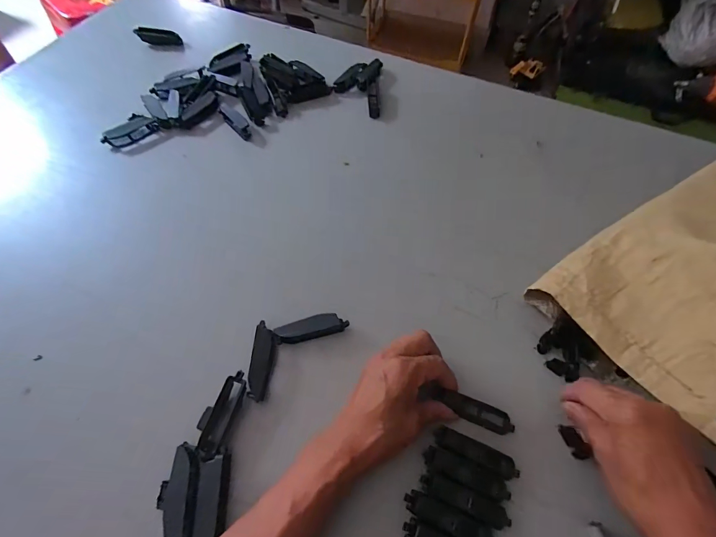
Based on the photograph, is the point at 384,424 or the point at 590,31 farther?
the point at 590,31

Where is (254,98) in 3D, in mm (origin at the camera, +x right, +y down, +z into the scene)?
(-154, -254, 530)

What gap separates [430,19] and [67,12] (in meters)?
1.234

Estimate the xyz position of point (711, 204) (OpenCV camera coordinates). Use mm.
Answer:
(383, -70, 386)

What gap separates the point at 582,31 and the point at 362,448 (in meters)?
1.665

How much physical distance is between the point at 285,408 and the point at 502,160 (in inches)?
16.61

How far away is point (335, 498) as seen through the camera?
10.70 inches

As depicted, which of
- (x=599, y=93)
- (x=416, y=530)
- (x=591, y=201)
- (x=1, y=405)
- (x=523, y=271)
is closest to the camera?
(x=416, y=530)

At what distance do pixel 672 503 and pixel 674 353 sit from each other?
13.0 cm

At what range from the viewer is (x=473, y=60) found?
62.65 inches

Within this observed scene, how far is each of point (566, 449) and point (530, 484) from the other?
4.7 cm

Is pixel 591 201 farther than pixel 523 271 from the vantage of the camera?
Yes

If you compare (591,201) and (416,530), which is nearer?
(416,530)

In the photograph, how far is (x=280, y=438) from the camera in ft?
1.086

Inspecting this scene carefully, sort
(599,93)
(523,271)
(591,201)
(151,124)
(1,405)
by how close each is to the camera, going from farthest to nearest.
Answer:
(599,93)
(1,405)
(151,124)
(591,201)
(523,271)

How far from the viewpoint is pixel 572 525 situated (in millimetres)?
291

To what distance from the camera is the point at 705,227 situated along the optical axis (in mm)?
354

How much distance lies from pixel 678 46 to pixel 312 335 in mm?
1622

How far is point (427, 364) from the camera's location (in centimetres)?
29.9

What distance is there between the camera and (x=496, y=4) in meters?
1.442

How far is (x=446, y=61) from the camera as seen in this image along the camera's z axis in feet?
4.741

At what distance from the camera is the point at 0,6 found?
1.739m

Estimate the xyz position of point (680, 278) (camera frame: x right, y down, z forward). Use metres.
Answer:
(0.295, 0.009, 0.326)
